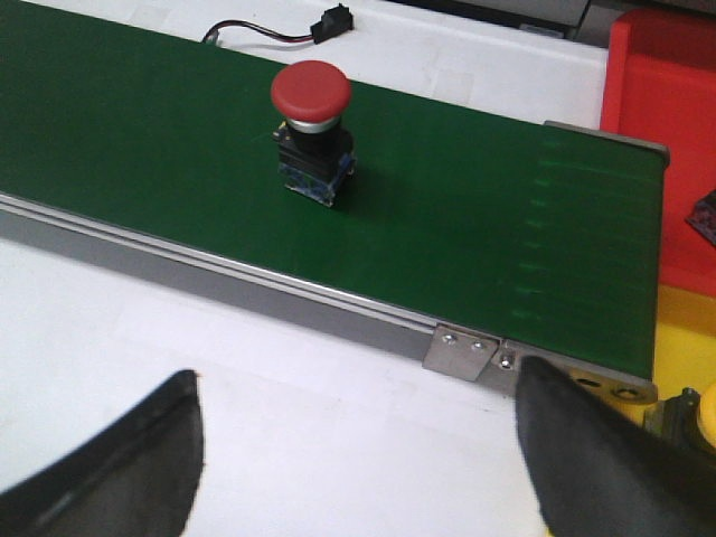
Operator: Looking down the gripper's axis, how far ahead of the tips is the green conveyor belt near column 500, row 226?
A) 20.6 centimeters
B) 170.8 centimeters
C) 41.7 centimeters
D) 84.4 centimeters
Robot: A
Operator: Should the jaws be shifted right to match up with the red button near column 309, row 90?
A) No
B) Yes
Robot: A
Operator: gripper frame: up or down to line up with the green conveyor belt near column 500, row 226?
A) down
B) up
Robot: A
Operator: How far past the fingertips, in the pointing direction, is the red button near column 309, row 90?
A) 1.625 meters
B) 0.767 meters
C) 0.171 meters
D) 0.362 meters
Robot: C
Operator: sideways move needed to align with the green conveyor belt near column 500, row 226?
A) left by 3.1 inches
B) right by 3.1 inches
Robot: B
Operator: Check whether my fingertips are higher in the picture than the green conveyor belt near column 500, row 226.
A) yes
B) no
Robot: B
